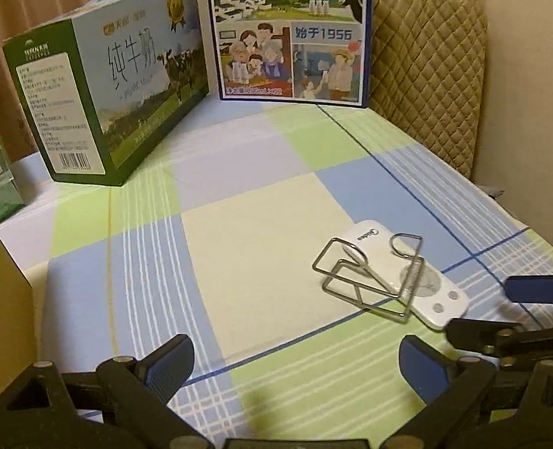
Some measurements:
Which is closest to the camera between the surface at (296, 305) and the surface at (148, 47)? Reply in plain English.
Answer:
Looks like the surface at (296, 305).
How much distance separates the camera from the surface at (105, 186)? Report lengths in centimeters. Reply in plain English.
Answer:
Close to 40.0 centimeters.
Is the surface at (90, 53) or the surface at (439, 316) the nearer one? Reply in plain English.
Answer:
It looks like the surface at (439, 316) is nearer.
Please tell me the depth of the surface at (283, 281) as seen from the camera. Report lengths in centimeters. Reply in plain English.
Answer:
Somewhere near 28.3 centimeters.
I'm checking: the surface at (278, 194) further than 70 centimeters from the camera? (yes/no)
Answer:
no
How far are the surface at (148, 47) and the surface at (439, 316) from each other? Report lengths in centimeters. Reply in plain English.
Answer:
Around 42.3 centimeters.
